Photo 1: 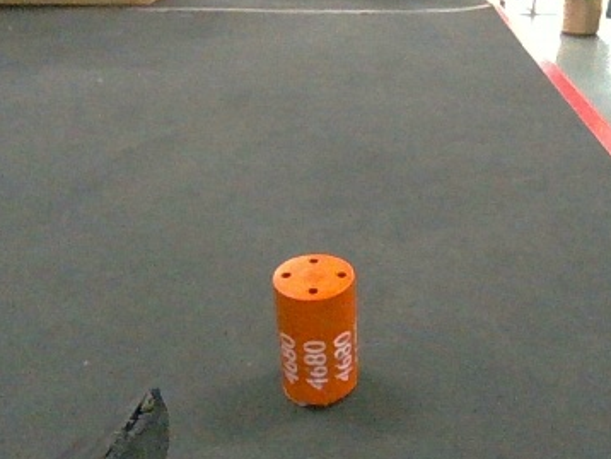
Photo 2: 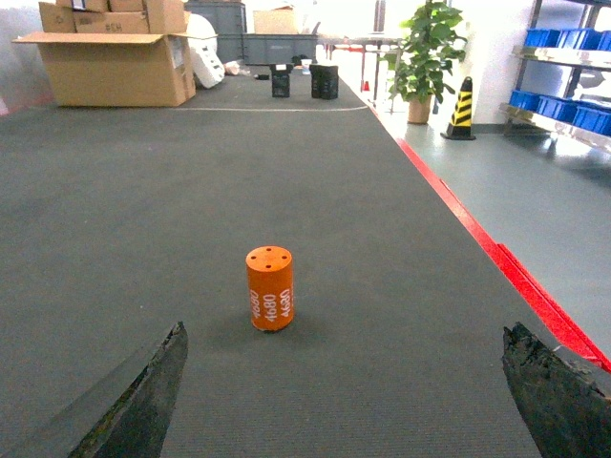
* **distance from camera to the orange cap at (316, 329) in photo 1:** 366 mm
